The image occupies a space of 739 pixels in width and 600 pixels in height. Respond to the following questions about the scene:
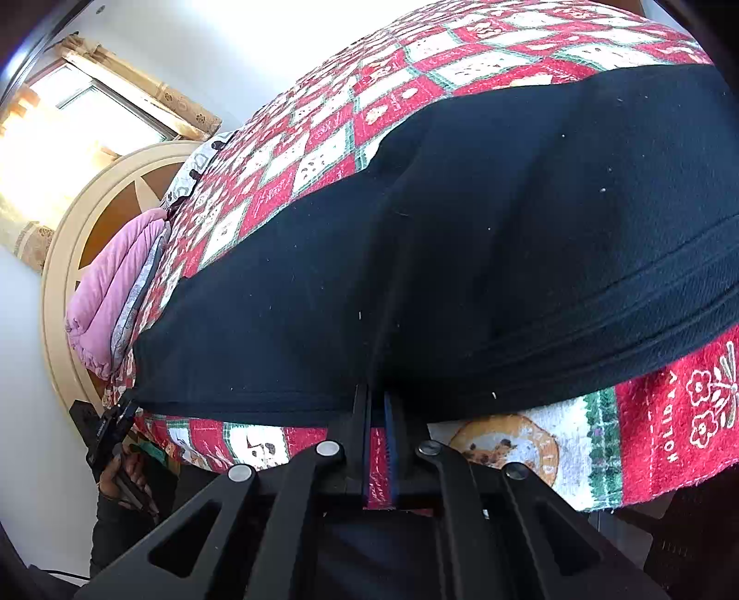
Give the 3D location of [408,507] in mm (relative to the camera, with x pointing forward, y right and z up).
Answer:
(64, 10, -51)

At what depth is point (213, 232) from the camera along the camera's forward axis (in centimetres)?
36.3

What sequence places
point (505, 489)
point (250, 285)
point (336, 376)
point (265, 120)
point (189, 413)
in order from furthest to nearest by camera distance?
point (265, 120) → point (189, 413) → point (250, 285) → point (336, 376) → point (505, 489)

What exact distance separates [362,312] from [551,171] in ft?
0.361

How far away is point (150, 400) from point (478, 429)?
0.417m

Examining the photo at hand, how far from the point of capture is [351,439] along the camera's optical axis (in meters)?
0.086

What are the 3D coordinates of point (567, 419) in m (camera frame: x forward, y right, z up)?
(0.076, 0.067, -0.035)

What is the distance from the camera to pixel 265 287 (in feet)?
0.631

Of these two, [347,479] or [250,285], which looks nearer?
[347,479]

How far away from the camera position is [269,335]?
18.0 cm

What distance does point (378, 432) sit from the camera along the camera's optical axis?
0.120 metres

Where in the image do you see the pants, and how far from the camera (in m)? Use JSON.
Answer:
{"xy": [485, 240], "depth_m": 0.102}

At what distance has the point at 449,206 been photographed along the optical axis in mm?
111

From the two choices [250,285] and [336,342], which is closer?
[336,342]

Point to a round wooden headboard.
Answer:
[87,222]

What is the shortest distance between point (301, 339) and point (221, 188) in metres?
0.591

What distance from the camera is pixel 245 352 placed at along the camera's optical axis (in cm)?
19.4

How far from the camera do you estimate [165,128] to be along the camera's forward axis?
1218 mm

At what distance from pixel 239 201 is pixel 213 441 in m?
0.324
